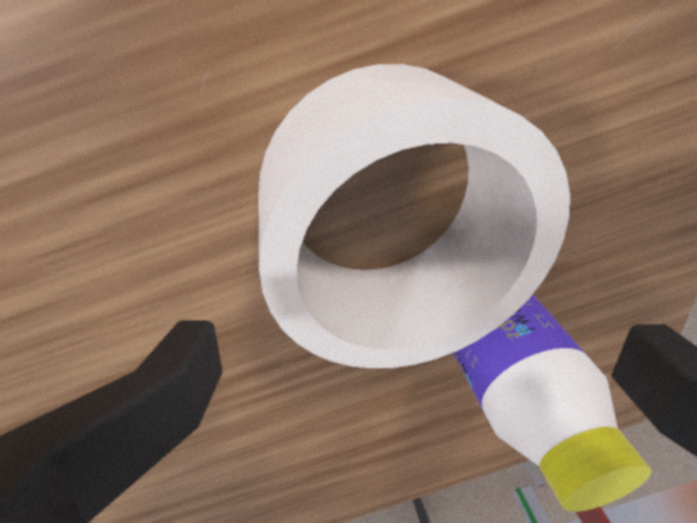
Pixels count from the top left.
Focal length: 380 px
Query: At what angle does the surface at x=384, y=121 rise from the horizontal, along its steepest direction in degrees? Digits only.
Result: 1
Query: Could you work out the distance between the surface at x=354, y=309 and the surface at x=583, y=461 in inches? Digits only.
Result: 3.5
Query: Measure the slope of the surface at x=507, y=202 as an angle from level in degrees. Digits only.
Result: 90
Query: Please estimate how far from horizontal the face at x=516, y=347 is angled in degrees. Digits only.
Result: 90
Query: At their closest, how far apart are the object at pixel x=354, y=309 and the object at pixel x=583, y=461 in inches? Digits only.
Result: 0.4
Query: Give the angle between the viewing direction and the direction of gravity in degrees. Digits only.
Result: 38
